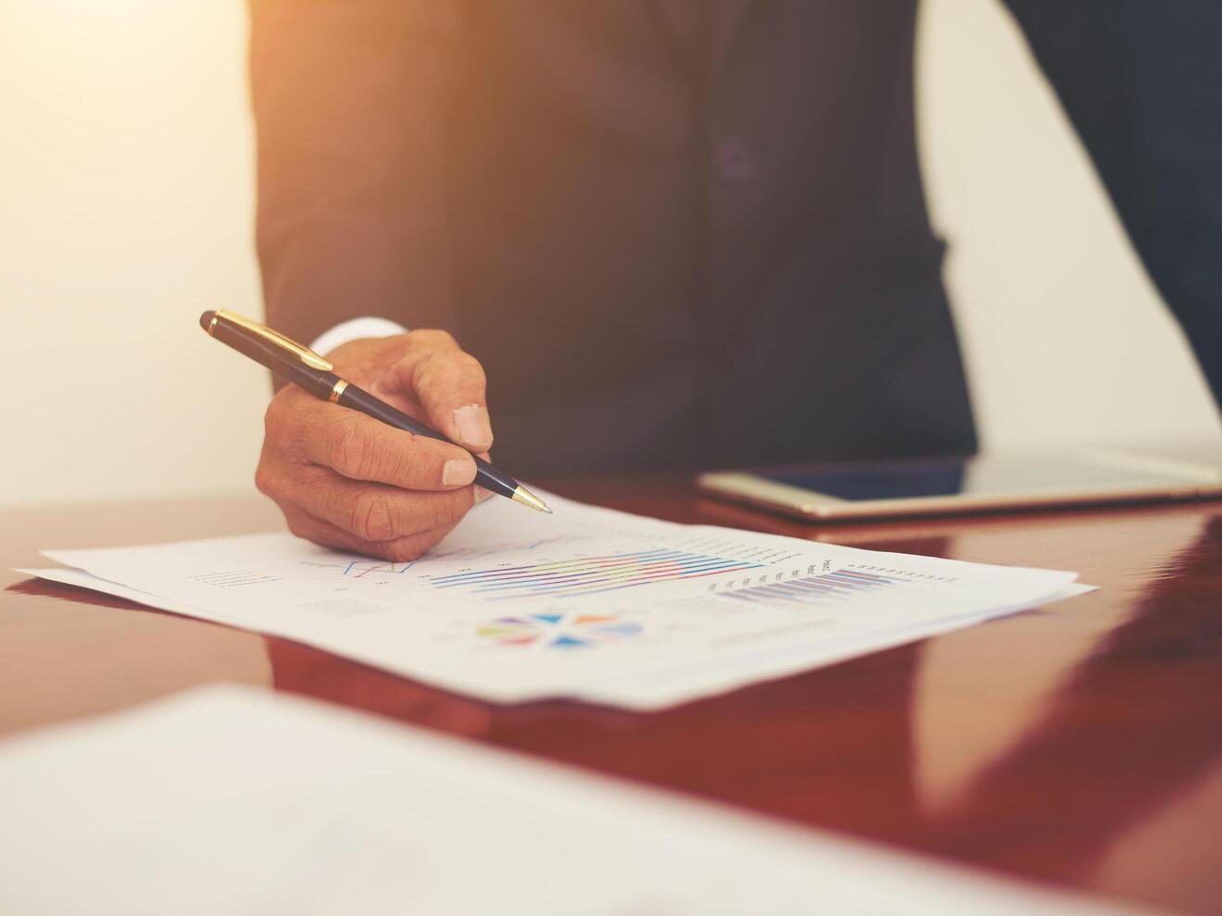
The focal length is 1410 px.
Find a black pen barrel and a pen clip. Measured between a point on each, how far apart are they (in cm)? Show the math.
Black pen barrel: at (419, 428), depth: about 46.1 cm
Pen clip: at (274, 339), depth: about 47.9 cm
Difference across the image: about 5.9 cm
Depth difference = 47.9 - 46.1 = 1.8 cm
Distance = sqrt(difference across the image^2 + depth difference^2) = sqrt(5.9^2 + 1.8^2) = 6.2 cm
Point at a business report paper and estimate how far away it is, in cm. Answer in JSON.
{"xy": [567, 603], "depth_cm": 37.2}
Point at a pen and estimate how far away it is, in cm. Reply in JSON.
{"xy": [339, 390], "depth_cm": 46.7}
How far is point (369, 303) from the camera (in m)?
0.717
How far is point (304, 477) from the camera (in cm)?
47.3
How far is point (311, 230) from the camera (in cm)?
74.3
